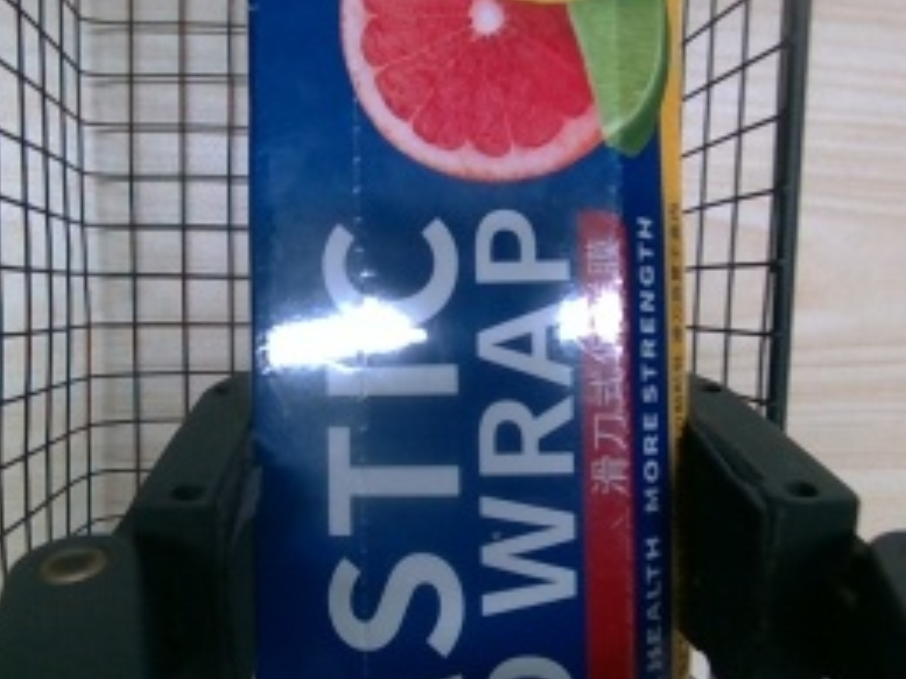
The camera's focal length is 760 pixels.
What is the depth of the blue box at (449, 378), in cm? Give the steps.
Real size ≈ 4.3 cm
Opposite edges: (253, 378), (683, 378)
Size in the image = 683 - 253 = 430 px
Distance = focal length × real size / size in the image = 760 × 4.3 / 430 = 7.6 cm
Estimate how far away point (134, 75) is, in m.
0.20
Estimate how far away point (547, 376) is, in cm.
7.4
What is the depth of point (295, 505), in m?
0.07
